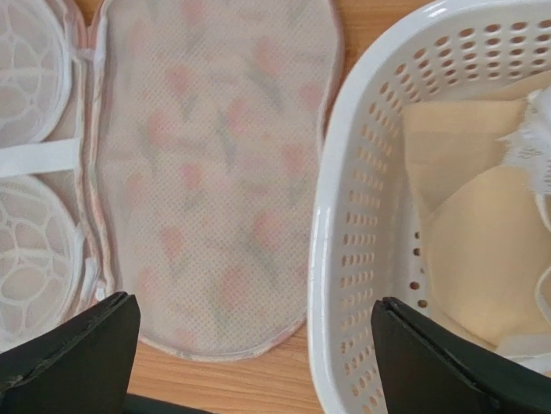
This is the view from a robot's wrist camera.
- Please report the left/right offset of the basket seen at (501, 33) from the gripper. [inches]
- Right: 4.7 in
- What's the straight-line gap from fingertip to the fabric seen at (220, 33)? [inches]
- 10.8 in
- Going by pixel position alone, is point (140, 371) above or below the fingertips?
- Below
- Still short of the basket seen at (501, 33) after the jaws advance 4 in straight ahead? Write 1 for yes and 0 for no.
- 1
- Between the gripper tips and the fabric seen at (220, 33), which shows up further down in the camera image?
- The gripper tips
